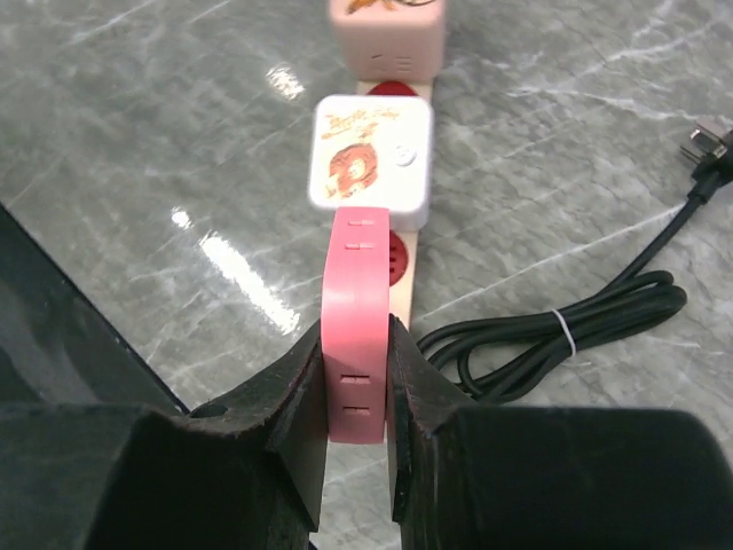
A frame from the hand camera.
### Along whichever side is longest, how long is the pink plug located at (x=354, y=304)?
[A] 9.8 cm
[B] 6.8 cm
[B] 6.8 cm

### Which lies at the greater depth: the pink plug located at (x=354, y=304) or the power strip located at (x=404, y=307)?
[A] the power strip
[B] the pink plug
[A] the power strip

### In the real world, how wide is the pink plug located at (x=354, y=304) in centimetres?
1.6 cm

